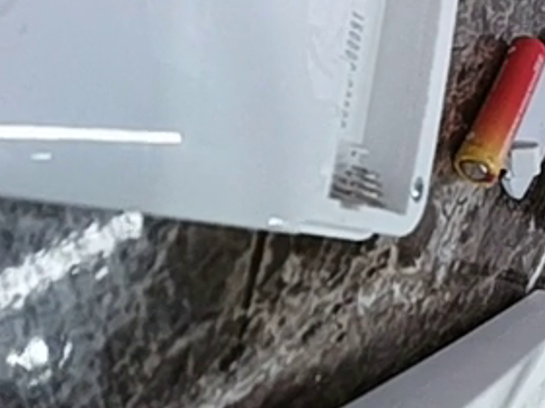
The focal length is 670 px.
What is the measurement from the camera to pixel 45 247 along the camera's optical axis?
7.0 cm

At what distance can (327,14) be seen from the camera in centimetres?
7.4

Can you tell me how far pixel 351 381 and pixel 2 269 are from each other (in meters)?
0.078

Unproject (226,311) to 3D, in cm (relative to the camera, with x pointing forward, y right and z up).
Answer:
(9.5, -0.7, -1.5)

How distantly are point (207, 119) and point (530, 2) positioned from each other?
0.464ft

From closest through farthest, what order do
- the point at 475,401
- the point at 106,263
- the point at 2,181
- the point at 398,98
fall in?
the point at 2,181 < the point at 106,263 < the point at 398,98 < the point at 475,401

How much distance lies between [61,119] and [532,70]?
129 mm

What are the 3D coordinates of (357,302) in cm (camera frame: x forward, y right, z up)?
(12.1, 1.6, -1.8)

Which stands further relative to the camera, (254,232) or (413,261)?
(413,261)

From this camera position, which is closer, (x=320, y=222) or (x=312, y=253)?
(x=320, y=222)

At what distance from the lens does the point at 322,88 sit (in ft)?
0.248

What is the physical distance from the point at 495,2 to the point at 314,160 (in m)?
0.099

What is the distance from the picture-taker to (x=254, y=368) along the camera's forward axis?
0.101 metres

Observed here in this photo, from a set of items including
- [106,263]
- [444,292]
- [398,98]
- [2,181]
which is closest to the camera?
[2,181]

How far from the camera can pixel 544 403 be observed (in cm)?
16.6

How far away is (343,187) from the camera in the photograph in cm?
9.3

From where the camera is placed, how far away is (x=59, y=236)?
2.81 inches

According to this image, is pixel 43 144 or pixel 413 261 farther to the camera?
pixel 413 261

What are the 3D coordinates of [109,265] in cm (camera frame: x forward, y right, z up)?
(7.7, -1.9, -0.7)

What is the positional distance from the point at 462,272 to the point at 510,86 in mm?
46

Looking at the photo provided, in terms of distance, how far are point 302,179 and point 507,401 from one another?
9.1cm

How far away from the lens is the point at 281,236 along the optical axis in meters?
0.101

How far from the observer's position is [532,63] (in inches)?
5.92
